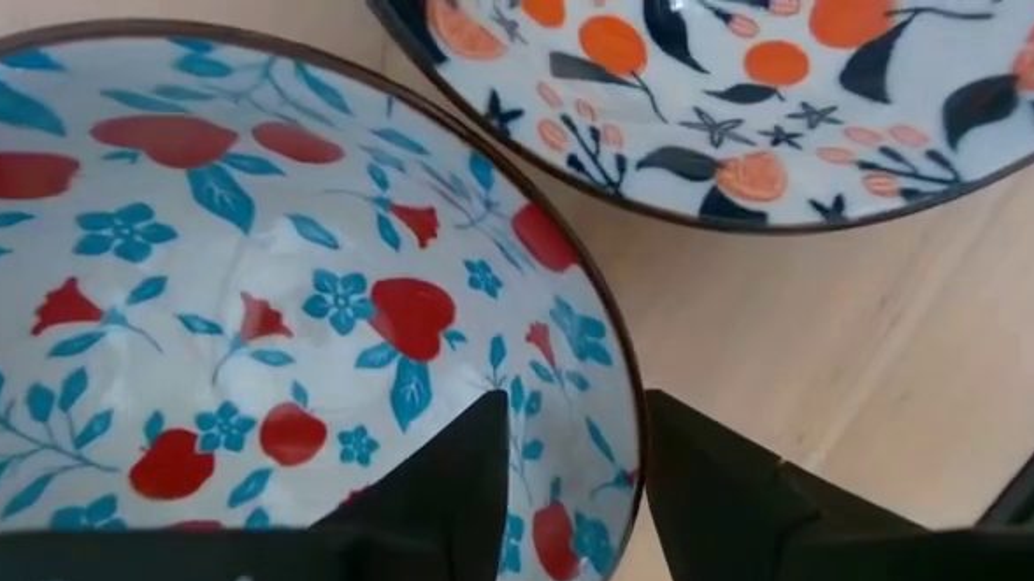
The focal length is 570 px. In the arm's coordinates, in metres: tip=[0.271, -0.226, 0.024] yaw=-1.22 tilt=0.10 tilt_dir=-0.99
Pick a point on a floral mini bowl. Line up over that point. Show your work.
Floral mini bowl: pixel (269, 265)
Spot straight below the gripper: (578, 420)
Error right in the picture ≈ -0.062 m
Error up in the picture ≈ 0.027 m
Picture right, in the arm's axes = (cos(yaw), sin(yaw)) = (cos(-1.22), sin(-1.22)) = (0.344, -0.939)
Picture up, in the arm's axes = (-sin(yaw), cos(yaw)) = (0.939, 0.344)
Move = error right * picture right + error up * picture up = -0.062 * (0.344, -0.939) + 0.027 * (0.939, 0.344) = (0.004, 0.068) m
Goal = tip + move = (0.271, -0.226) + (0.004, 0.068) = (0.275, -0.158) m
Distance to move = sqrt(0.004^2 + 0.068^2) = 0.068 m
Lined up before the move (within 0.02 m)? 0.068 >= 0.02, so no
